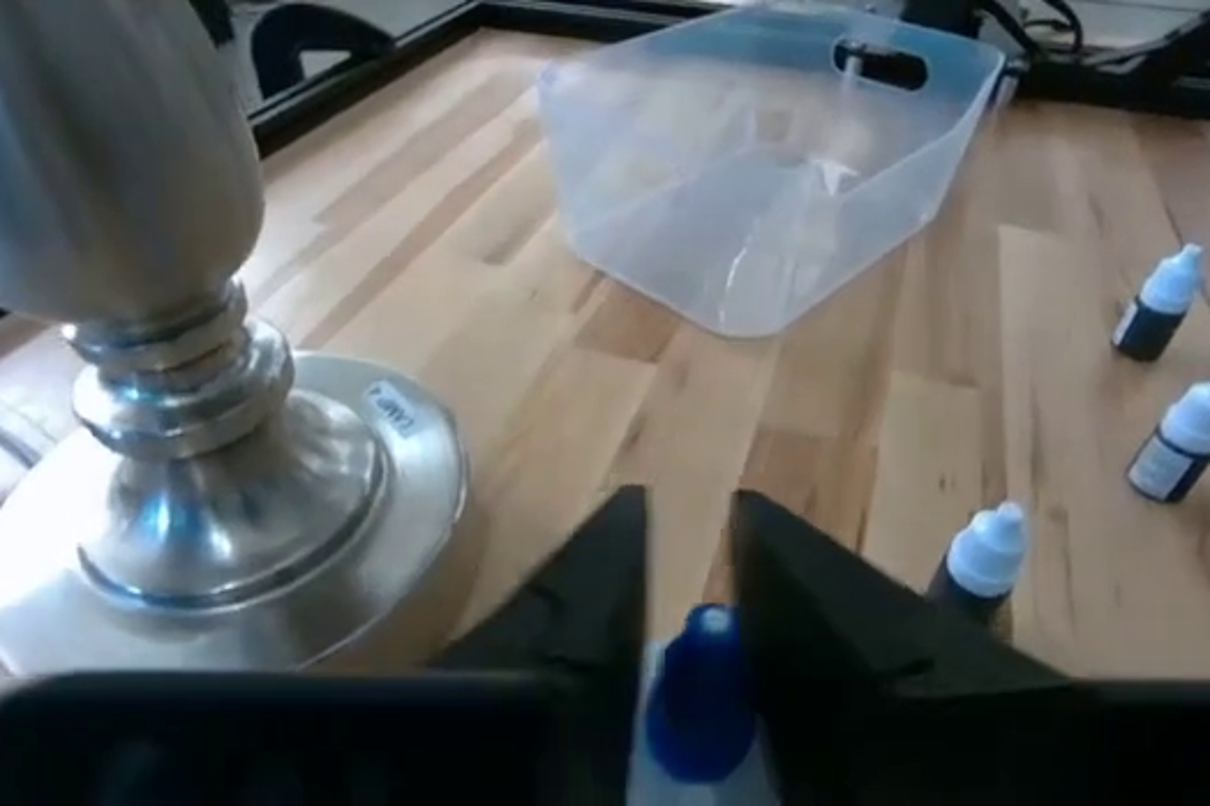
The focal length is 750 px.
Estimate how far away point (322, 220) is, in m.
0.395
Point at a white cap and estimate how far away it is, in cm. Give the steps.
Pixel: (989, 543)
Endpoints: (974, 595), (999, 505)
Size in pixels = sqrt((999 - 974)**2 + (595 - 505)**2) = 93 px
Actual size ~ 2.6 cm
Distance = focal length * actual size / size in pixels = 750 * 2.6 / 93 = 21.0 cm
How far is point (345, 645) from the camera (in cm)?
18.0
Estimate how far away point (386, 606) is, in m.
0.187
